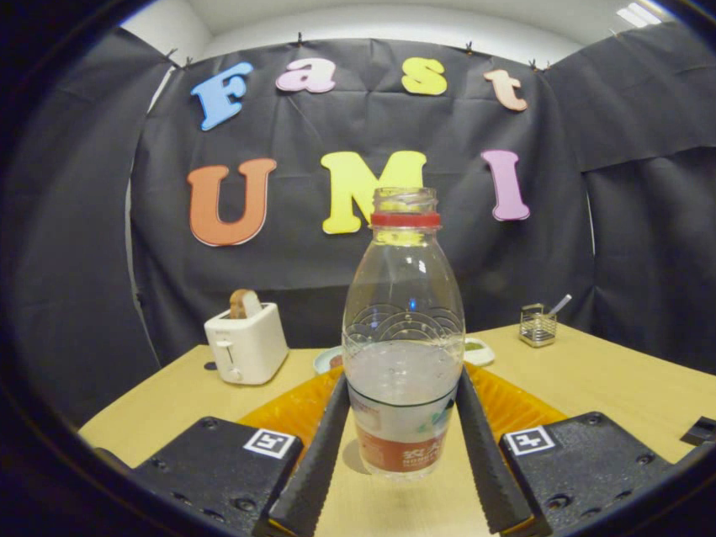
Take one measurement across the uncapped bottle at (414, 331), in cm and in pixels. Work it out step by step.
Physical size ≈ 5.1 cm
Edges: (342, 328), (464, 334)
Size in the image = sqrt((464 - 342)^2 + (334 - 328)^2) = 122 px
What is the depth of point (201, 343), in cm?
70.9
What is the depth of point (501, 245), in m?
0.899
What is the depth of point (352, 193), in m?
0.811
